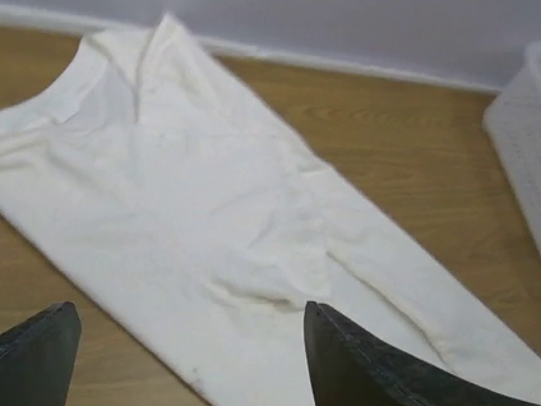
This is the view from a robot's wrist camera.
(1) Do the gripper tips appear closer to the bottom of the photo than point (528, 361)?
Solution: no
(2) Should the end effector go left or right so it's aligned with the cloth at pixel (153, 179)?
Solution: left
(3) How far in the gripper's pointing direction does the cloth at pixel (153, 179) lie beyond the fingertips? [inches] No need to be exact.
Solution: around 10 inches
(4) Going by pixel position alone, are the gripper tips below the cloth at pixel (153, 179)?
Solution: yes
